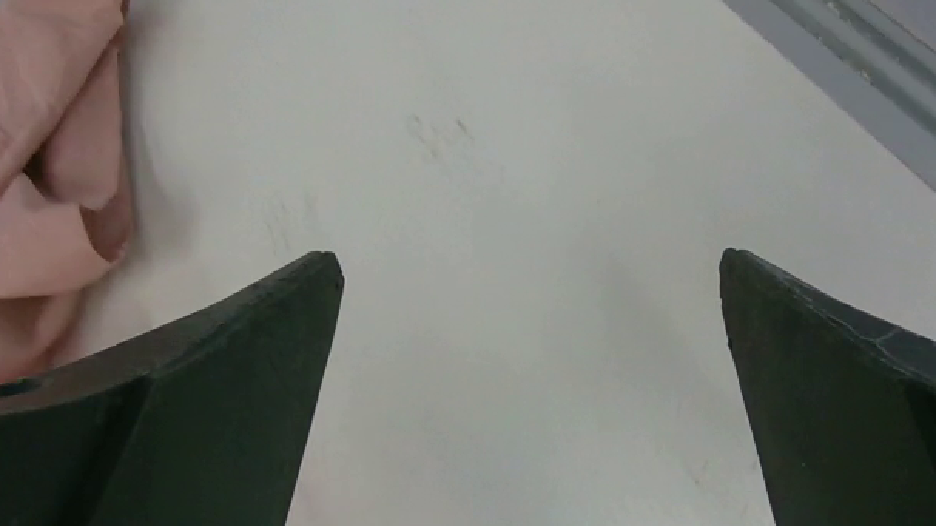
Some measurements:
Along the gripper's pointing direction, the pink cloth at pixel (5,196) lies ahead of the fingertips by 0.120 m.
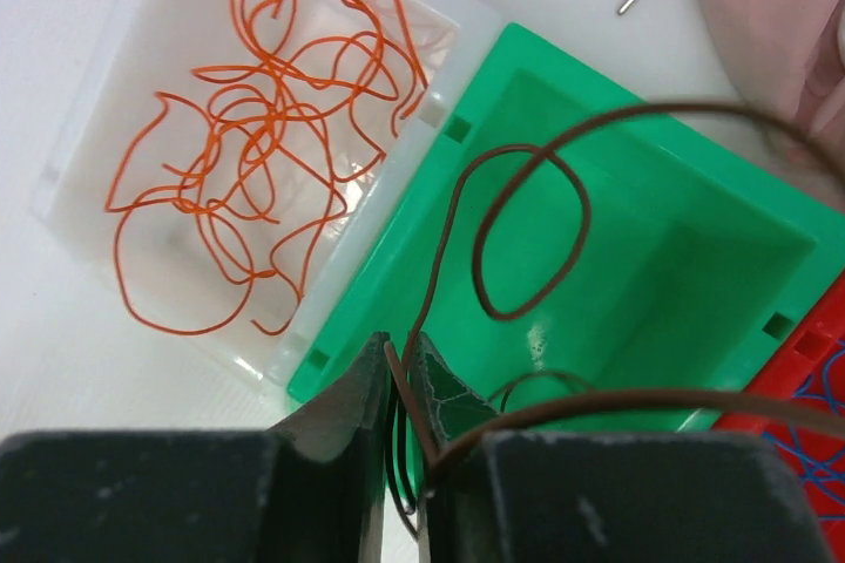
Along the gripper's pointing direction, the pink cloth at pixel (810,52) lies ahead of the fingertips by 0.096 m.
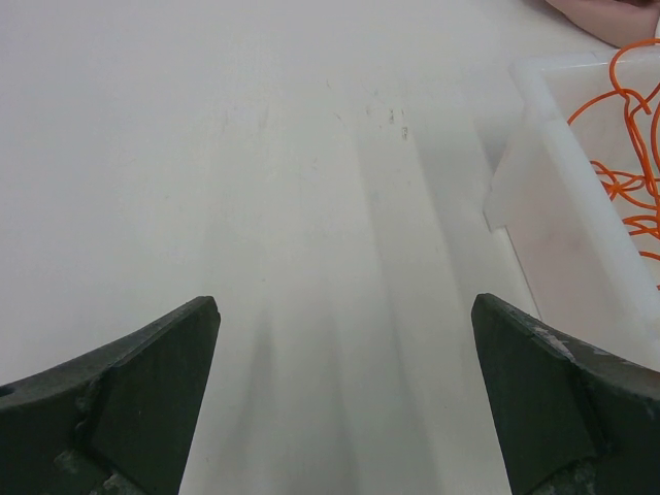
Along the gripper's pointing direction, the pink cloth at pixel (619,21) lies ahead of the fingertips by 0.236 m.
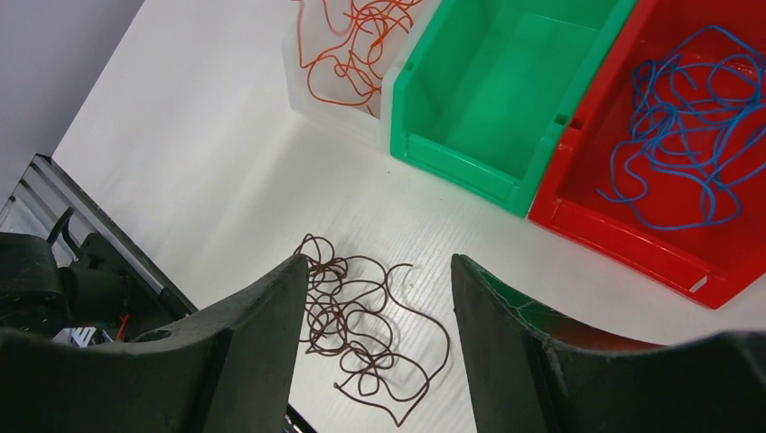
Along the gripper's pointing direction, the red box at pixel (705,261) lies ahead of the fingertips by 0.039 m.
